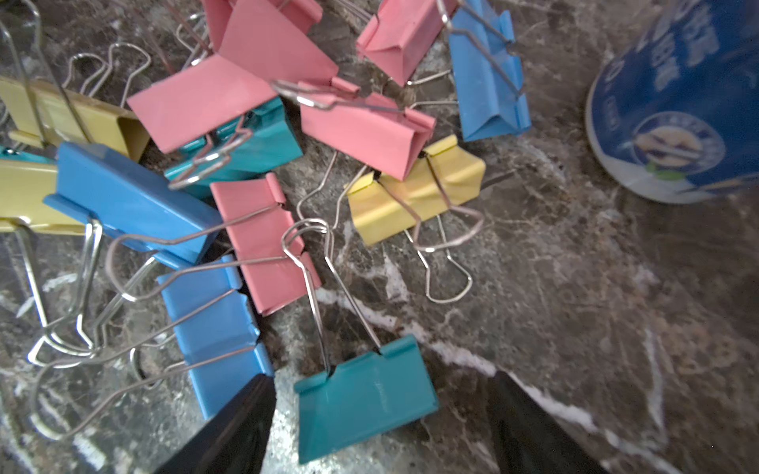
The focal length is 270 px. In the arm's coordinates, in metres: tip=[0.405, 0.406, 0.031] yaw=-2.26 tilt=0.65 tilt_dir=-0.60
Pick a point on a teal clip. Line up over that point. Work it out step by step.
Teal clip: pixel (362, 399)
Where the gripper would land: (378, 388)
Offset right in the image ≈ -0.006 m
Offset up in the image ≈ -0.004 m
Image right, in the arm's axes = (cos(yaw), sin(yaw)) = (cos(-2.26), sin(-2.26)) = (-0.636, -0.772)
Image up, in the arm's axes = (-sin(yaw), cos(yaw)) = (0.772, -0.636)
Move = offset right × image right + offset up × image up = -0.006 × (-0.636, -0.772) + (-0.004) × (0.772, -0.636) = (0.001, 0.007) m
New position = tip + move = (0.405, 0.406) + (0.001, 0.007) = (0.406, 0.413) m
Length of the move = √(0.001² + 0.007²) = 0.007 m
Lined up to begin with (within 0.02 m)? 0.007 < 0.02, so yes
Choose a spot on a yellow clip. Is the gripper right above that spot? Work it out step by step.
Yellow clip: pixel (380, 218)
Where the gripper would land: (378, 388)
Offset right in the image ≈ 0.002 m
Offset up in the image ≈ 0.057 m
Image right, in the arm's axes = (cos(yaw), sin(yaw)) = (cos(-2.26), sin(-2.26)) = (-0.636, -0.772)
Image up, in the arm's axes = (-sin(yaw), cos(yaw)) = (0.772, -0.636)
Move = offset right × image right + offset up × image up = 0.002 × (-0.636, -0.772) + 0.057 × (0.772, -0.636) = (0.043, -0.038) m
New position = tip + move = (0.405, 0.406) + (0.043, -0.038) = (0.448, 0.368) m
Length of the move = √(0.043² + (-0.038)²) = 0.057 m
Lined up (within 0.02 m)? 0.057 ≥ 0.02, so no
